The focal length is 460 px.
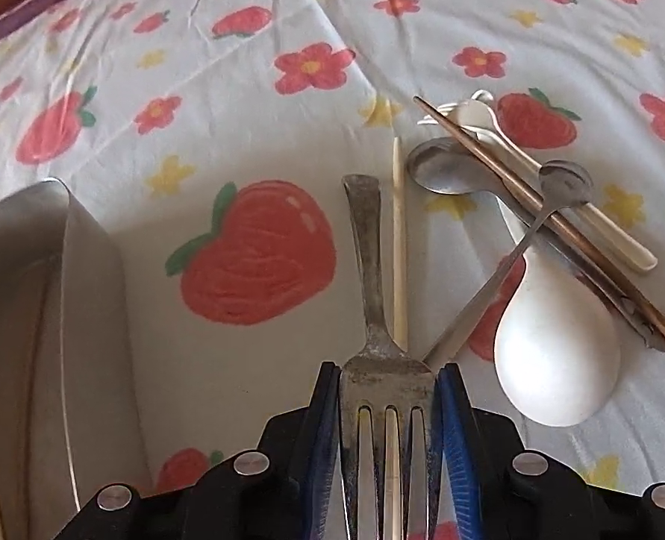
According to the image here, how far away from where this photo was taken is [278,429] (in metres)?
0.10

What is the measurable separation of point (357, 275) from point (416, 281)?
2.6cm

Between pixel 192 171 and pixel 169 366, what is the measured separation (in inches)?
4.46

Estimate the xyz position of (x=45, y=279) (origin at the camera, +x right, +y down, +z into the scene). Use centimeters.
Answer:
(-16.8, 0.6, 22.9)

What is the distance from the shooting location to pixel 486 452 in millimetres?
83

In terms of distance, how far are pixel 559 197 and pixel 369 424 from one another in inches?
5.68

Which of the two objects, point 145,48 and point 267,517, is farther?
point 145,48

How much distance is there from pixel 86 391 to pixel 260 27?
28.7 cm

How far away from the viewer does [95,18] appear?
39.3 cm

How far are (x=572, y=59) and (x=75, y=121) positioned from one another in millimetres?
366

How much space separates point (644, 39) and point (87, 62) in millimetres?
475

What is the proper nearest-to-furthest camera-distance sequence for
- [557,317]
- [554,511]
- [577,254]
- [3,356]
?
[554,511] → [557,317] → [577,254] → [3,356]

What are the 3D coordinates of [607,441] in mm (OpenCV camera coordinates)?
(109, 70, 151)

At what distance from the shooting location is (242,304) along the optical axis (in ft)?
0.67

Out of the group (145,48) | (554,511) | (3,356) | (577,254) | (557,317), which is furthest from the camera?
(145,48)

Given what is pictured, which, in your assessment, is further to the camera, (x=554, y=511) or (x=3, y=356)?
(x=3, y=356)

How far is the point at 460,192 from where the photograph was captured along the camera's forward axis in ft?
0.70

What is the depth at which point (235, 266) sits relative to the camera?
0.22 metres

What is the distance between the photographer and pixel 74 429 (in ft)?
0.44

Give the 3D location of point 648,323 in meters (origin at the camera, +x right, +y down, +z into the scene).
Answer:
(0.140, 0.025, 0.169)

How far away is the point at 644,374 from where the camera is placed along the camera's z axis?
0.16 metres

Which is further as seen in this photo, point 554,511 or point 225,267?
point 225,267

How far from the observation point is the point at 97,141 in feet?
0.93
